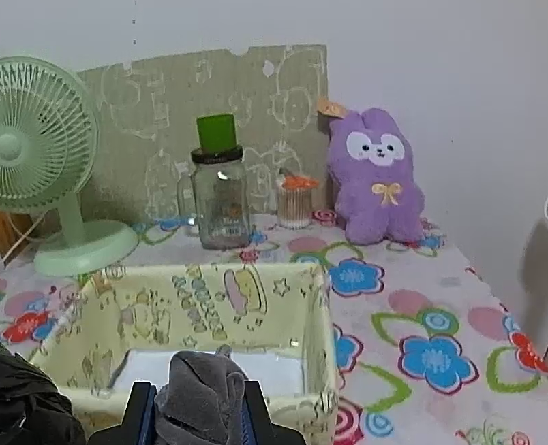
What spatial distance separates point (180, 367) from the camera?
0.100 metres

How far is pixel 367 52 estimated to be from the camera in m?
0.644

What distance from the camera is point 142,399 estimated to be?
9.7cm

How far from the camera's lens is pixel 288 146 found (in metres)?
0.696

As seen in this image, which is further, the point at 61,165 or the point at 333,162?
the point at 333,162

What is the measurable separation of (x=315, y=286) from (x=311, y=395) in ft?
0.395

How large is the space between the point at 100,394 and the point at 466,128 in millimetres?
721

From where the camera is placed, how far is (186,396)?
95 millimetres

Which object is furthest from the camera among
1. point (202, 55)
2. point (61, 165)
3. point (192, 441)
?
point (202, 55)

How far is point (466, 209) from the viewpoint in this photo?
75.3 cm

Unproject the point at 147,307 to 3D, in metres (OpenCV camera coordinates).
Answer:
(-0.110, 0.074, 0.351)

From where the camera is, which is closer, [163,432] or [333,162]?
[163,432]

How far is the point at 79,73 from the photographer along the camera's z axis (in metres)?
0.619

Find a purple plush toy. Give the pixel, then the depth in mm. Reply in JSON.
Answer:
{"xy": [379, 177], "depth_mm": 589}

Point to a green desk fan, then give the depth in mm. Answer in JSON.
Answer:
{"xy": [24, 150], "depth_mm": 435}

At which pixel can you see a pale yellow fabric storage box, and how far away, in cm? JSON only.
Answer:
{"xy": [253, 300], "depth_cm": 34.5}

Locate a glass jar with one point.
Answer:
[222, 205]

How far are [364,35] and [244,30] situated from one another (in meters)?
0.194

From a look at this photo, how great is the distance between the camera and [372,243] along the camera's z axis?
596 millimetres

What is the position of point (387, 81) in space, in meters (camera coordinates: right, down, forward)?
(0.196, -0.238, 0.664)

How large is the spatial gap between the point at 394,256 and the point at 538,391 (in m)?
0.282
